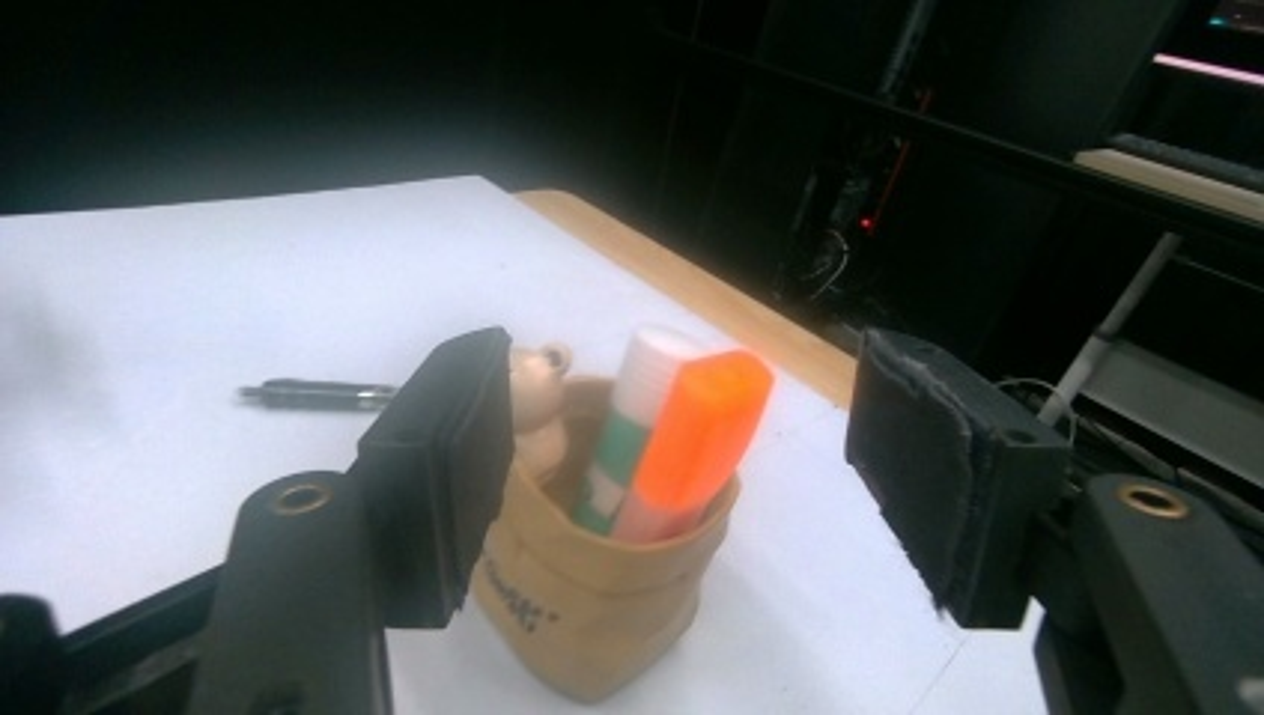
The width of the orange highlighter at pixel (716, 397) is 2 cm.
